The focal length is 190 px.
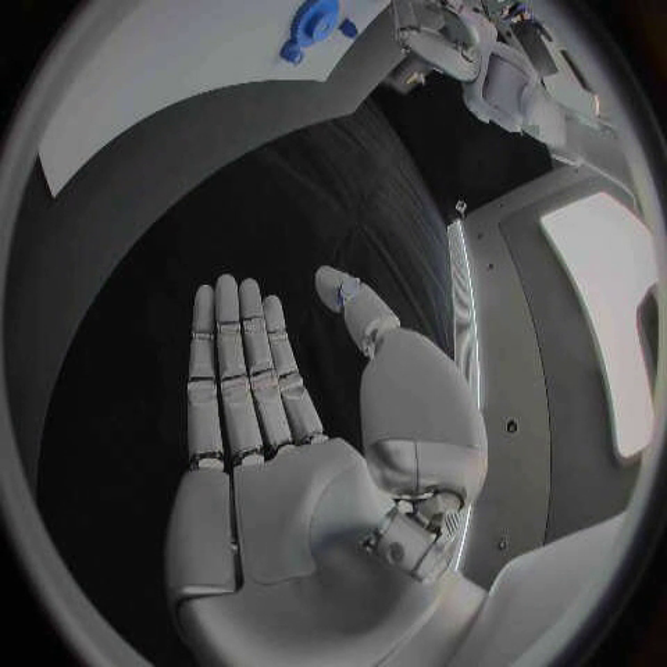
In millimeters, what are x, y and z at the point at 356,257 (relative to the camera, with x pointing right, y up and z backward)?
(138, 292, -875)

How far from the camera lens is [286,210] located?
25.30 inches

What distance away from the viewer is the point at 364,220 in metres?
0.98

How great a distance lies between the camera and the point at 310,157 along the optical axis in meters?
0.79

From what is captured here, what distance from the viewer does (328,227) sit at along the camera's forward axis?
78.2cm

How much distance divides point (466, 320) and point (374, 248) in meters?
1.47

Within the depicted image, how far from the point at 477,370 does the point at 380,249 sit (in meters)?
1.43

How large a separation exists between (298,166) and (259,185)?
0.847 ft

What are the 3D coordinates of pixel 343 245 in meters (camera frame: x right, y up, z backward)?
(0.074, 0.325, -0.830)

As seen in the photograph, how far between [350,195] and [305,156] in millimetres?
308

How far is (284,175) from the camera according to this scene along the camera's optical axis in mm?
662

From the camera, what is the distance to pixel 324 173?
83.4 cm

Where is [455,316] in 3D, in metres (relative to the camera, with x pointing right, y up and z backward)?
(1.381, 0.147, -1.758)

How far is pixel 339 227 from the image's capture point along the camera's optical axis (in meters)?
0.83

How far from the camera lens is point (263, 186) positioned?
59.0 cm

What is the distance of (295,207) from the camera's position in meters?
0.67
